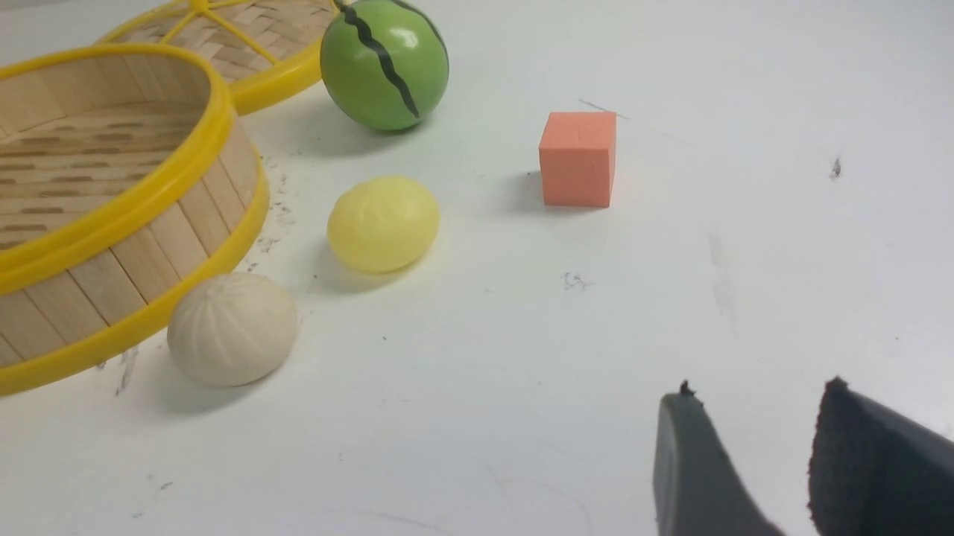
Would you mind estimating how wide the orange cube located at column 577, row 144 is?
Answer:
about 3.5 cm
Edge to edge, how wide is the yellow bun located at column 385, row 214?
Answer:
about 5.3 cm
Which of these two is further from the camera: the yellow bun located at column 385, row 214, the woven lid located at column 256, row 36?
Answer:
the woven lid
